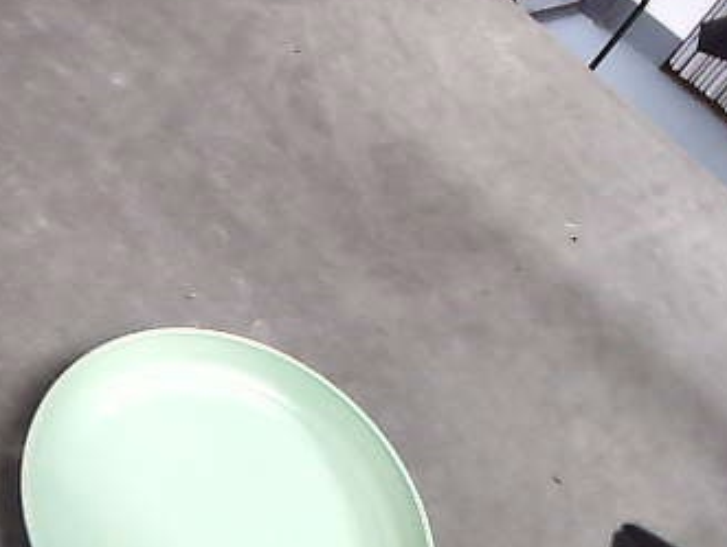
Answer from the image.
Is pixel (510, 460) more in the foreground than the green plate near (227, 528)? No.
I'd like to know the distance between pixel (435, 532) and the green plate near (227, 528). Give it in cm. 13 cm.
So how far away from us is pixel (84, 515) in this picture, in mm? 416 mm.
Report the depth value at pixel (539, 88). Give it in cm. 98 cm.
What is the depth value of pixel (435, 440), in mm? 574 mm.
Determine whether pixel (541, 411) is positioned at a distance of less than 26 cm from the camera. No.
